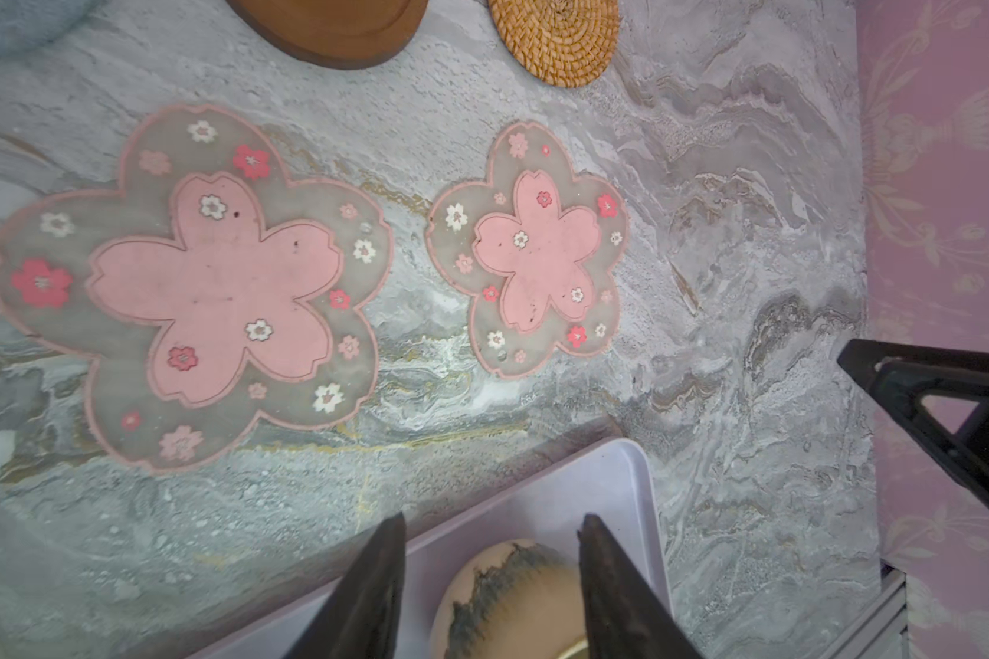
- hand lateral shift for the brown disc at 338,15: Left by 75 mm
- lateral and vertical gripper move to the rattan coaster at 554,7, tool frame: Right by 45 mm; up by 137 mm
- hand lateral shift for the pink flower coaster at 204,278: Left by 131 mm
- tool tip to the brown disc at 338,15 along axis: 180 mm
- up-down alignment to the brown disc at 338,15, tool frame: Up by 122 mm
